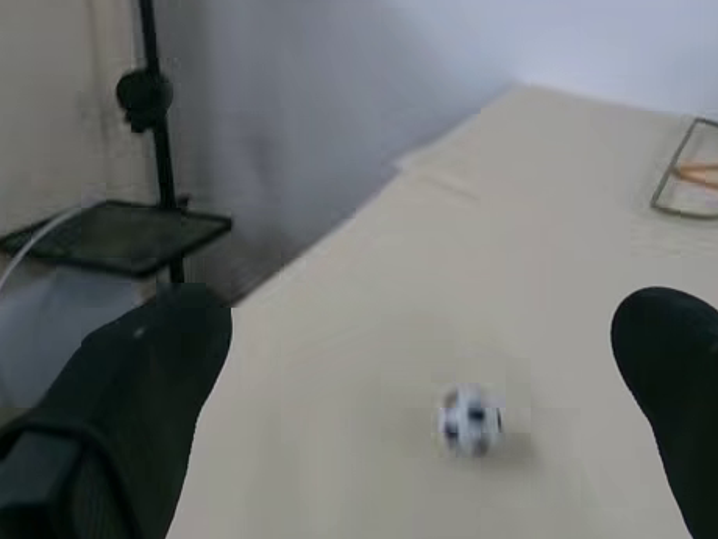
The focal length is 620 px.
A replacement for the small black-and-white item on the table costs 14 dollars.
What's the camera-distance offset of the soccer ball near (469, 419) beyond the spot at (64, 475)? I'd say 14.3cm.
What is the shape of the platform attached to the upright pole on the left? It is flat and roughly rectangular.
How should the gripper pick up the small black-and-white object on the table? Close both fingers gently around its middle so it doesn't roll away.
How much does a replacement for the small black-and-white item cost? 14 dollars
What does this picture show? Two dark gripper fingers reach over a pale table with a small black-and-white ball on it, while a black stand with a shelf and a frame with something orange are visible further away.
